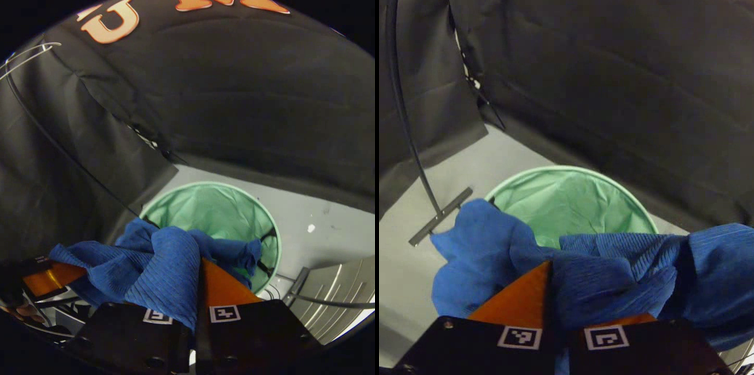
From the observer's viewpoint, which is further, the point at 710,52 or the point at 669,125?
the point at 669,125

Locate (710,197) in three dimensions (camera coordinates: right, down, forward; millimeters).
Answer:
(569, 62, 798)

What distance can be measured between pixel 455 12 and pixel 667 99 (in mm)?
752

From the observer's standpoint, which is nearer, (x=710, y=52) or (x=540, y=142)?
(x=710, y=52)

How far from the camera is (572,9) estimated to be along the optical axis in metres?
0.429

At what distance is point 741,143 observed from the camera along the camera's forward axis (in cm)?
57.2

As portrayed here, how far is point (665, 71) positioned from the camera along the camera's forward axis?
1.653ft

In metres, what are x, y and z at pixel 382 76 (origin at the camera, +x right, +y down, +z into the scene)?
(-0.545, -0.350, 0.443)

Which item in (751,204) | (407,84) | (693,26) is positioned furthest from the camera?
(751,204)

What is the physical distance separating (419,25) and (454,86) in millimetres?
285

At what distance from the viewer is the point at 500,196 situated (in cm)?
45.4

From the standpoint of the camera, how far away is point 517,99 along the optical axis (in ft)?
2.377

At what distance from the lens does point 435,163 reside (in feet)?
2.504

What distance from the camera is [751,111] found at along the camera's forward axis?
47.7 cm

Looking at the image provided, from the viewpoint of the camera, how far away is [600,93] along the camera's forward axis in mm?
617

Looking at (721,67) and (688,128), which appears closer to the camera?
(721,67)

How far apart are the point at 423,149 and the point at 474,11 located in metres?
0.566

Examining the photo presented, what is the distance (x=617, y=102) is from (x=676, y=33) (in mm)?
292

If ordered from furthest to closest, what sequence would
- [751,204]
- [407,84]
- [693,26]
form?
[751,204] > [407,84] > [693,26]

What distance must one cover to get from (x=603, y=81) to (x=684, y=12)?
0.331 meters

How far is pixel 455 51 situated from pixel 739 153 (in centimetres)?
101.1

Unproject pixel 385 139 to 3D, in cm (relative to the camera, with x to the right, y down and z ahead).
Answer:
(-60.1, -16.3, 58.3)

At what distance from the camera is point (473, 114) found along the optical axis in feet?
2.547
